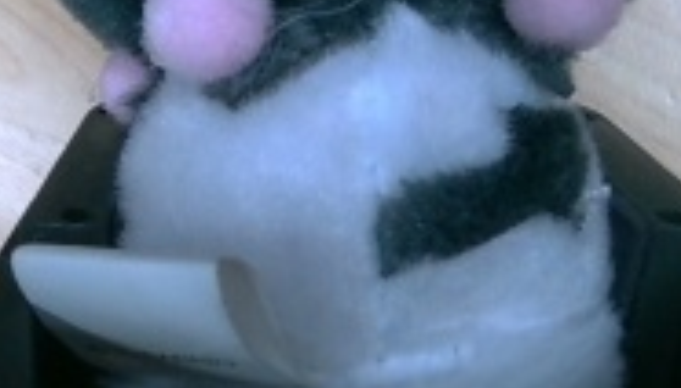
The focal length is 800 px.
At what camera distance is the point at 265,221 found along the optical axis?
70 millimetres

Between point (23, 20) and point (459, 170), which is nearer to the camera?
point (459, 170)

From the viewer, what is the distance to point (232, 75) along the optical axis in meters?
0.070

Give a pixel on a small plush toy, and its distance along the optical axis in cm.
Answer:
(360, 53), 6.8 cm

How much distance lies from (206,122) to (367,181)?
0.053 ft

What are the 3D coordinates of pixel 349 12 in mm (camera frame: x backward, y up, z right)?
(-68, 16, 1)

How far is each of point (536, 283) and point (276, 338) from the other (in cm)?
2.5

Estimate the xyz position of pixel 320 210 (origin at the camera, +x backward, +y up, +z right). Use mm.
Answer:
(-69, -1, -2)

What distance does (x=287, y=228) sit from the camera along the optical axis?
6.9cm

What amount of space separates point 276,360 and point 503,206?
0.079 ft

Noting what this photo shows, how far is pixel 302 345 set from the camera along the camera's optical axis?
2.74 inches

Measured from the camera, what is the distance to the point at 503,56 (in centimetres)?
7.2

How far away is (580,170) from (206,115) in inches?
1.41

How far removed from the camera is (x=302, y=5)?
0.069 m

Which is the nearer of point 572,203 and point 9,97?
point 572,203

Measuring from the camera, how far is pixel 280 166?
6.9 cm

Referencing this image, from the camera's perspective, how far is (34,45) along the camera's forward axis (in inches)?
6.80
